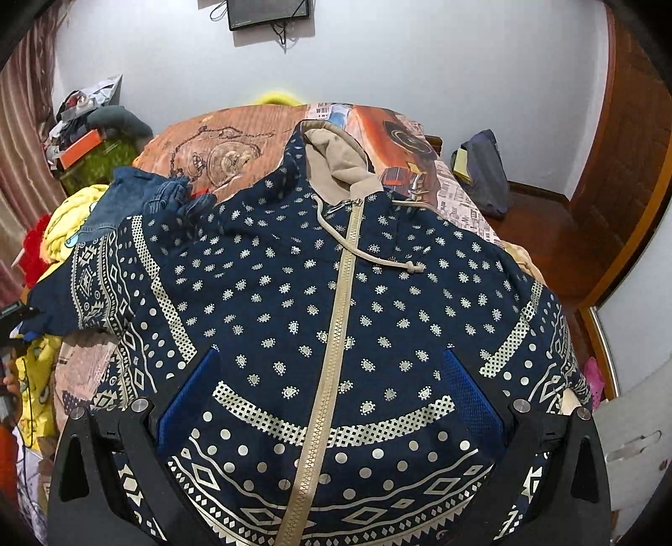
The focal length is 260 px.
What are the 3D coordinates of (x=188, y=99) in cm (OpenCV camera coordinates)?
(-80.4, -102.7, 106.6)

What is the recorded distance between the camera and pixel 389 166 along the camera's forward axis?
0.478 metres

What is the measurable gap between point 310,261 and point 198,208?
0.219 m

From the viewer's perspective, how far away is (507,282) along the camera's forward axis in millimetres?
230

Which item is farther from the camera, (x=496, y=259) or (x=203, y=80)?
(x=203, y=80)

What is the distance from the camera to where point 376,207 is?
0.280m

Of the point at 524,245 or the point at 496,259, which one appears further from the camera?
the point at 524,245

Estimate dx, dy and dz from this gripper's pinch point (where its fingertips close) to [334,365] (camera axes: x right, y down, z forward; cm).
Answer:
(0.4, 3.0, 6.2)

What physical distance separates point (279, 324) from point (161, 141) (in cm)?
59.0

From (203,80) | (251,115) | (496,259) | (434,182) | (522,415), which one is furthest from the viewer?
(203,80)

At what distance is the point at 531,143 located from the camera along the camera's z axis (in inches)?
43.31

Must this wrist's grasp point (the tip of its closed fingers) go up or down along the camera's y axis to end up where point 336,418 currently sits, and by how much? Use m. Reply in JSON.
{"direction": "down", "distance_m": 0.060}

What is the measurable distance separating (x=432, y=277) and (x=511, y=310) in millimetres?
91

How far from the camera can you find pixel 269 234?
10.75 inches

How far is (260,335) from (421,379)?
139 mm

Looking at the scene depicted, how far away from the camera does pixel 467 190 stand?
118.1 centimetres

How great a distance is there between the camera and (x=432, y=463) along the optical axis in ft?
0.451

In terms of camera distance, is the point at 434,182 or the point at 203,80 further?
the point at 203,80

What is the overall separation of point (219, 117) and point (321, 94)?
79.8 cm

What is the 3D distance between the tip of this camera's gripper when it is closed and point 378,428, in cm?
8.1

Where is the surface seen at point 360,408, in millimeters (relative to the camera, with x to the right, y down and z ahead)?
(23, 92, 166)

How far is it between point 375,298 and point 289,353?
92 millimetres

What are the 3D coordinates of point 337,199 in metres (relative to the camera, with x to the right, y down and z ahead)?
(0.013, -0.111, 0.359)

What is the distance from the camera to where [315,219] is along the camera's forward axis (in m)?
0.298

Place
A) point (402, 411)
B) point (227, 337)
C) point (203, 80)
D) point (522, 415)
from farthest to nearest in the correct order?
point (203, 80) > point (227, 337) > point (402, 411) > point (522, 415)

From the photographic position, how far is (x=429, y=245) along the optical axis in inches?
10.69

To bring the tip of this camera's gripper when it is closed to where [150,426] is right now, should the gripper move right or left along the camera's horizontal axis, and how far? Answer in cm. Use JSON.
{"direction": "left", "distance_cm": 5.5}
